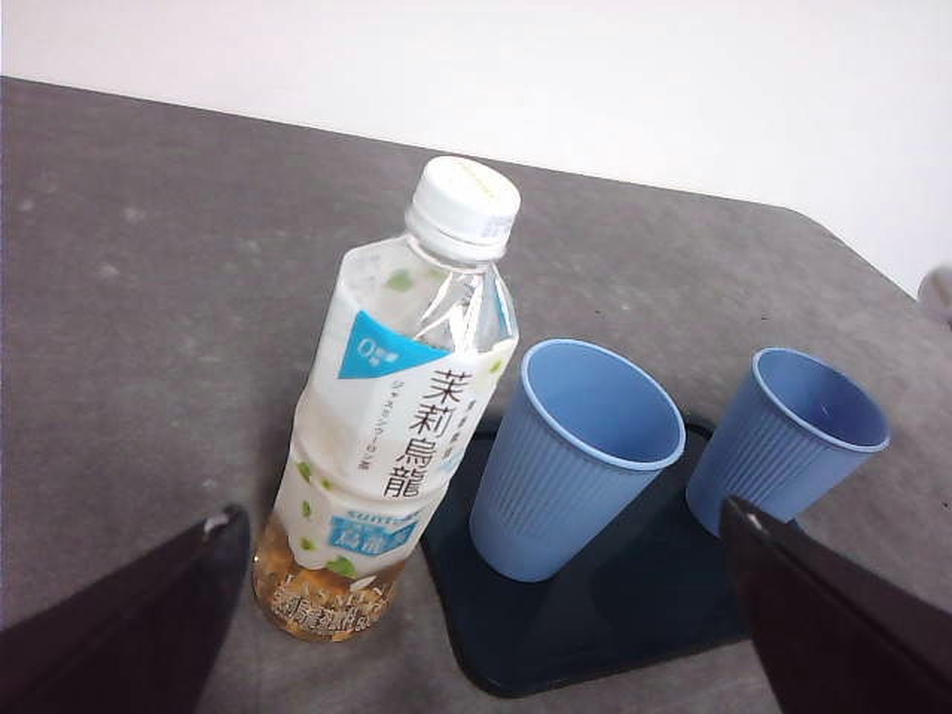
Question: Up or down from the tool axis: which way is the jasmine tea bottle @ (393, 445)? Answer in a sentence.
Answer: You'd move down.

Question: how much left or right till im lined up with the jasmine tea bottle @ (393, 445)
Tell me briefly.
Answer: Around 3.2 centimeters left.

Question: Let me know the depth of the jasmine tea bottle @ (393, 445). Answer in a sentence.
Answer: The depth is 22.2 centimeters.

